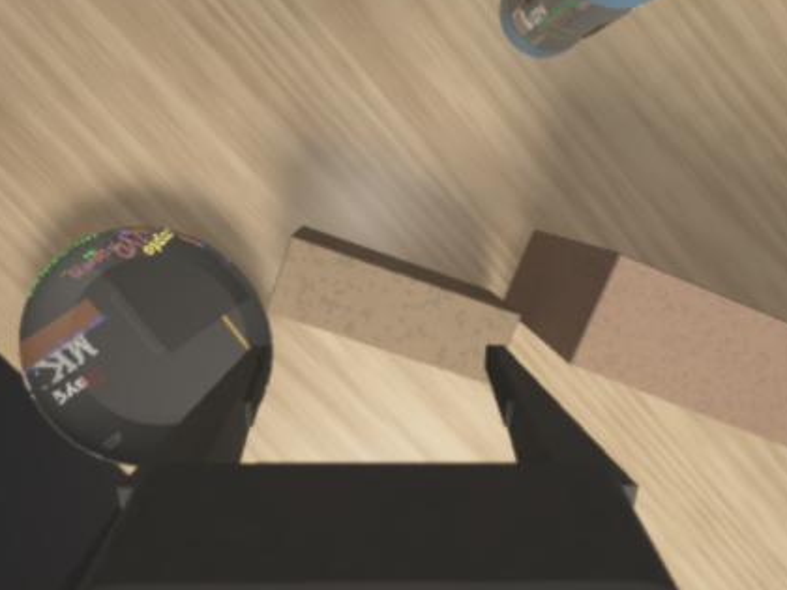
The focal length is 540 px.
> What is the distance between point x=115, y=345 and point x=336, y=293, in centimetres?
about 13.8cm
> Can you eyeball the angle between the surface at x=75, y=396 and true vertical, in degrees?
about 52 degrees
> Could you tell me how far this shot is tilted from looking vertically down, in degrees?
about 13 degrees
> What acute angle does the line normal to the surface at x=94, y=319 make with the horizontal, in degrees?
about 90 degrees
